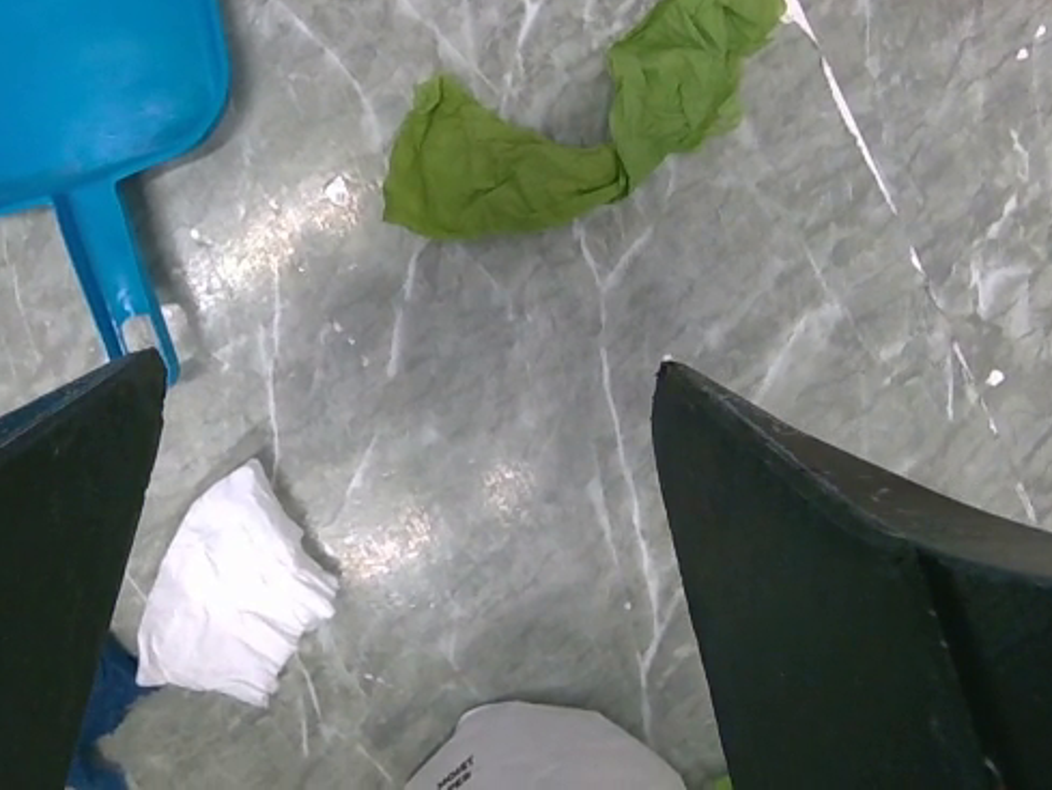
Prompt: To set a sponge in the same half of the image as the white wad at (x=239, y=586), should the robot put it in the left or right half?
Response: Left

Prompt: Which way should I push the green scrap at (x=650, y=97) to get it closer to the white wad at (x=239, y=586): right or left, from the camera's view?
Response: Left

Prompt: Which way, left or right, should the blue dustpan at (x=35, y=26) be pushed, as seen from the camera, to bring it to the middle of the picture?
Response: Right

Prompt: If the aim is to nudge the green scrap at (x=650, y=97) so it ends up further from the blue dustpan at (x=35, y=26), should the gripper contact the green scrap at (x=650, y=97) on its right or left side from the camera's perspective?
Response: Left

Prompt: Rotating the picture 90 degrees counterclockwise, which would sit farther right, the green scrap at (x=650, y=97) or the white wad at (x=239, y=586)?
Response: The white wad

